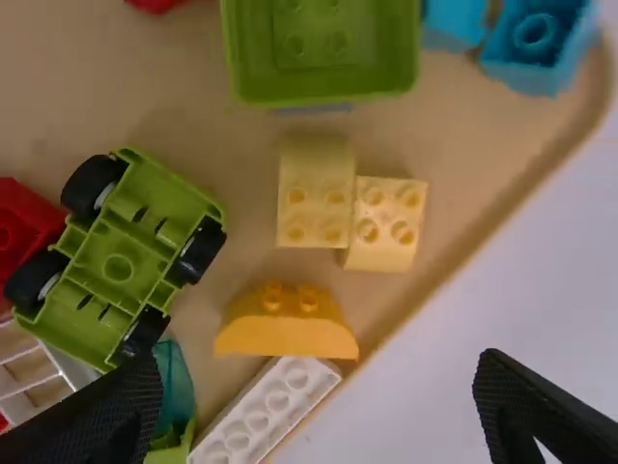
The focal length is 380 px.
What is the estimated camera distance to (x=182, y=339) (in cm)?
20.0

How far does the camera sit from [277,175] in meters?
0.19

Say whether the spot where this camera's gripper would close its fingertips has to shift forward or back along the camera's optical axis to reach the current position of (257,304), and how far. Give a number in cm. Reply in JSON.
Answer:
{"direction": "forward", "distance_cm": 8.5}

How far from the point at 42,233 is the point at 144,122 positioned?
6.6 cm

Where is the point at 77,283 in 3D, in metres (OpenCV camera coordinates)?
(-0.105, 0.021, 0.163)

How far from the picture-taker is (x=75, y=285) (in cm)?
16.6

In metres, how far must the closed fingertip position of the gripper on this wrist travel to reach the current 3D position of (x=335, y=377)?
0.11

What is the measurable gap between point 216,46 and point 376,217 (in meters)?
0.11

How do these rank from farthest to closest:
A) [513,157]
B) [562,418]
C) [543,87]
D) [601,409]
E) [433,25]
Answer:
[601,409], [513,157], [543,87], [433,25], [562,418]

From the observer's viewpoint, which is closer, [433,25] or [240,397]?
[433,25]

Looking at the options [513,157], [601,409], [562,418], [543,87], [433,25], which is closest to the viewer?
[562,418]

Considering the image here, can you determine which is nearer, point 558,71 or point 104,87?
point 558,71

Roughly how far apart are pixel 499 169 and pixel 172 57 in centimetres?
17.1

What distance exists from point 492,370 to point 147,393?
0.264 feet

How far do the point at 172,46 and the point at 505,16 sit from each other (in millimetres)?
151

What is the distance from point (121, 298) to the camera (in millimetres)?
171

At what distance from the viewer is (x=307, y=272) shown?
199mm

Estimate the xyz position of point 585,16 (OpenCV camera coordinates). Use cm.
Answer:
(10.5, -8.6, 14.7)

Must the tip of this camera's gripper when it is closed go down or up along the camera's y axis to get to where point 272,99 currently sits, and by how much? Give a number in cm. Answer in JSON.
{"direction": "up", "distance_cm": 8.4}

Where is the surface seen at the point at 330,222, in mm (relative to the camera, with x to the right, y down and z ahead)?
(6, -6, 172)

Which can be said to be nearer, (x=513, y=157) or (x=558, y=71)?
(x=558, y=71)

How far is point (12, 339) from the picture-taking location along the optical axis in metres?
0.18

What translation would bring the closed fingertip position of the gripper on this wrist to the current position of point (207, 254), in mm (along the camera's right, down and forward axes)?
(-49, -26, 72)

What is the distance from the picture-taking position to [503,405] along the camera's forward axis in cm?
8.1

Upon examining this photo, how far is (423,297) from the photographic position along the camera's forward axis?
20.8 cm

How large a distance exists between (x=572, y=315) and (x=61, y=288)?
0.27m

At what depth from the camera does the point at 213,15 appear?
0.560 feet
